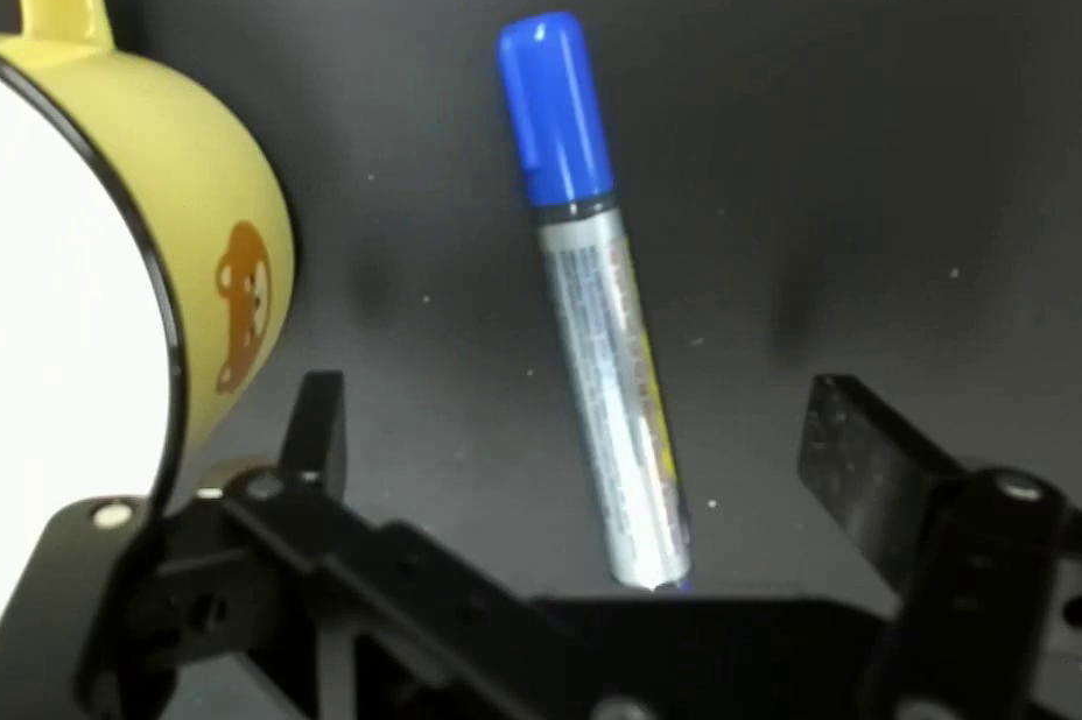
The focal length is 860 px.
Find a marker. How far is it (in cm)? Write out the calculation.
Pixel: (542, 51)
Opposite edges: (555, 311), (637, 294)
Size in the image = √((637 - 555)² + (311 - 294)²) = 84 px
Actual size ≈ 1.7 cm
Depth = focal length · actual size / size in the image = 860 · 1.7 / 84 = 17.4 cm
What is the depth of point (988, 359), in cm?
18.5
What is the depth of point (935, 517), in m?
0.124
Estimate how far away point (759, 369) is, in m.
0.190
